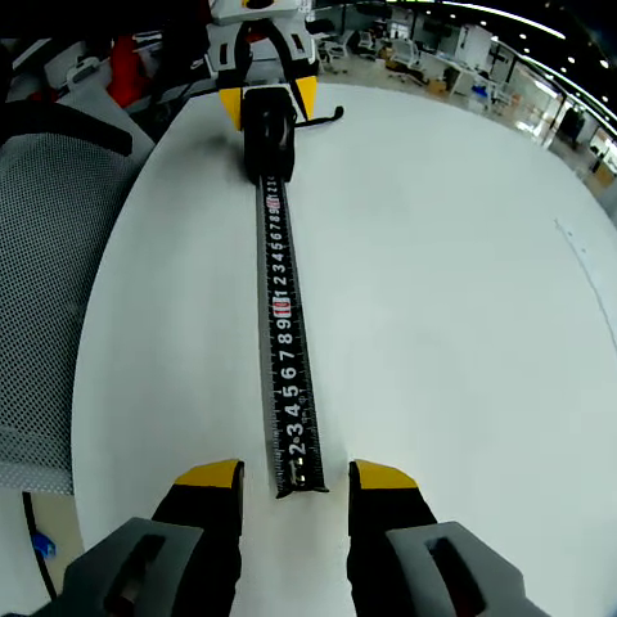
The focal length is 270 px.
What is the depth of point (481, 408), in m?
0.148
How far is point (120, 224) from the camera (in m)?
0.217
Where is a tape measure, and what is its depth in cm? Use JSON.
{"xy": [286, 366], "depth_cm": 15.0}
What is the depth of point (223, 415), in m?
0.148
